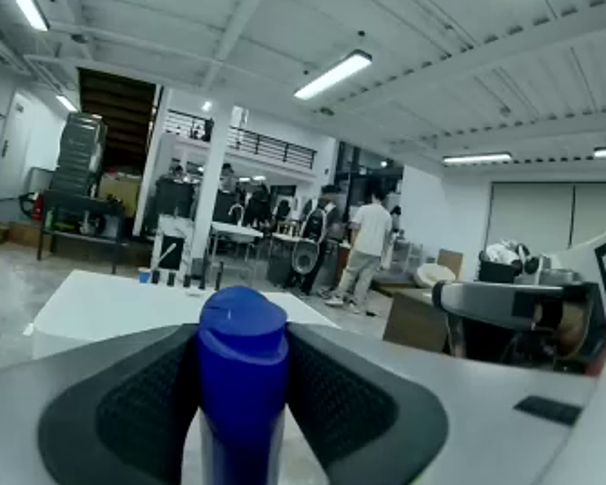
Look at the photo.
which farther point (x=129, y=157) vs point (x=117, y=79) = point (x=129, y=157)
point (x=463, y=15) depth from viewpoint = 1.68 meters
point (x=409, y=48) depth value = 2.26 meters
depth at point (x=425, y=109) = 3.58 meters
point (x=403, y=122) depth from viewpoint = 4.20 meters
